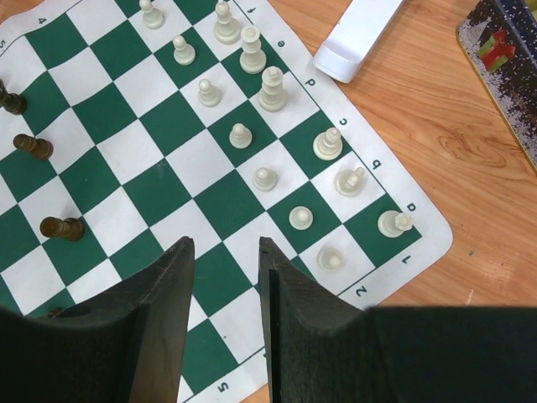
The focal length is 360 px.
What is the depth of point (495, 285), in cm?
23.3
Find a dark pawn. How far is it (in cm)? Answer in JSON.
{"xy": [12, 101], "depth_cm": 26.6}
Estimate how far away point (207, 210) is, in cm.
25.5
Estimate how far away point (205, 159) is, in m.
0.26
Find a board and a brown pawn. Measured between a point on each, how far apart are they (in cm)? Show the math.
Board: at (145, 172), depth ≈ 26.2 cm
Brown pawn: at (37, 146), depth ≈ 25.8 cm
Gap across the image ≈ 7.9 cm
Depth gap = 26.2 - 25.8 = 0.4 cm
Distance = √(gap across the image² + depth gap²) = √(7.9² + 0.4²) = 7.9 cm
